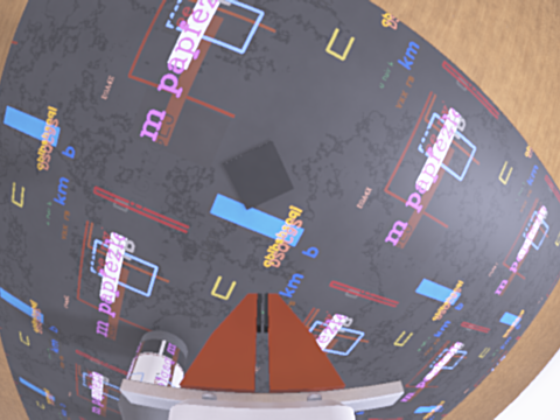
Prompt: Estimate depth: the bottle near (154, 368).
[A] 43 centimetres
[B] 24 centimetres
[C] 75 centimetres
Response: [B] 24 centimetres

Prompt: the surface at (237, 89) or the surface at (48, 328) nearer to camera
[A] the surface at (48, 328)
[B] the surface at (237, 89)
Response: [B] the surface at (237, 89)

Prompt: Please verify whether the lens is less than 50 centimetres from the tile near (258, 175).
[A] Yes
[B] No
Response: [A] Yes

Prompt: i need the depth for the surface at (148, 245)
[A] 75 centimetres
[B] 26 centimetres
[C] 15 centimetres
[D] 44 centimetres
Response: [B] 26 centimetres

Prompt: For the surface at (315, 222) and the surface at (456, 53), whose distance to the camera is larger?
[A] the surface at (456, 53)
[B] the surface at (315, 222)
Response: [A] the surface at (456, 53)

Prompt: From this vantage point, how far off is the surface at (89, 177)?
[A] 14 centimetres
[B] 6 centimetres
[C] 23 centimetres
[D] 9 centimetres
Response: [C] 23 centimetres

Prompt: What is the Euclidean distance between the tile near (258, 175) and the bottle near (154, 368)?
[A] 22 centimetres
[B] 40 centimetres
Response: [A] 22 centimetres

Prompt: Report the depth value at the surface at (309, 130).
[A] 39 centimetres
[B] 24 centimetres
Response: [B] 24 centimetres

